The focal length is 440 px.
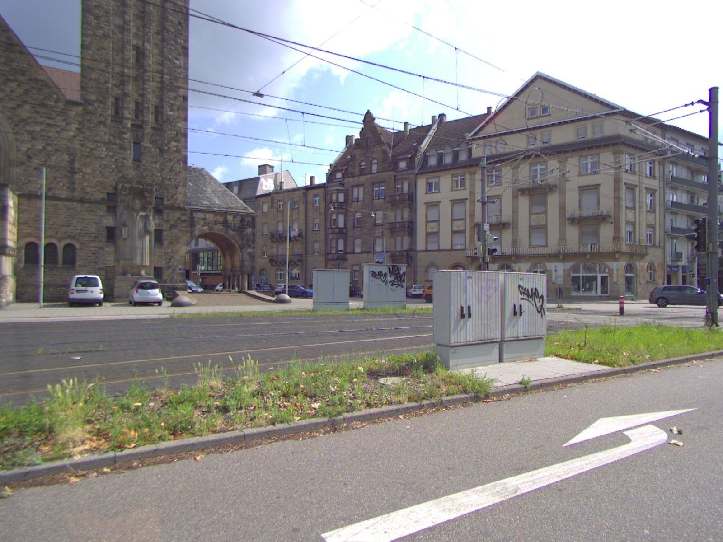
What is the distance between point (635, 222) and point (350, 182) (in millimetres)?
35389

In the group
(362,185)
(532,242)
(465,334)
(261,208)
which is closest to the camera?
(465,334)

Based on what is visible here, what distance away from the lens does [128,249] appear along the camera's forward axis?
3146 centimetres

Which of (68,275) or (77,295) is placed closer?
(77,295)

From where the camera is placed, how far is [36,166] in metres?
29.1

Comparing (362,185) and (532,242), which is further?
(362,185)

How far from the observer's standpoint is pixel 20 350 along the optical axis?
7.79 metres

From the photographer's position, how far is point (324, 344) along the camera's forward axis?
28.9 feet

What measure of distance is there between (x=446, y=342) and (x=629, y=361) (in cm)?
306

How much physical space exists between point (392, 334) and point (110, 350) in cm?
586

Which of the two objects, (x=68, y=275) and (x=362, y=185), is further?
(x=362, y=185)

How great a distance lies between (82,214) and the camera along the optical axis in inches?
1198

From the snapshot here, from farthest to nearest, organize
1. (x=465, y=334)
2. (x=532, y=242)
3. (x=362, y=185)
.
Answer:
(x=362, y=185) → (x=532, y=242) → (x=465, y=334)

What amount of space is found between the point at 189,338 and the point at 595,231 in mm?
46715

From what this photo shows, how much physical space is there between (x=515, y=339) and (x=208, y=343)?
19.0 feet

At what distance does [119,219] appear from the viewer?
31410 mm

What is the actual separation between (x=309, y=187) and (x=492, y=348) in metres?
63.5

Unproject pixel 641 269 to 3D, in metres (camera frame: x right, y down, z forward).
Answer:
(29.91, -0.16, 47.81)

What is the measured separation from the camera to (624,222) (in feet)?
153

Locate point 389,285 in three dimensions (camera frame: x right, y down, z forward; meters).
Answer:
(1.30, 0.67, 20.86)

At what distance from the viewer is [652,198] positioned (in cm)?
4911

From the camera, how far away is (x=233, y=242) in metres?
36.7

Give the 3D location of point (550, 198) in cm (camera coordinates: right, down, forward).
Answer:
(2070, -764, 4903)
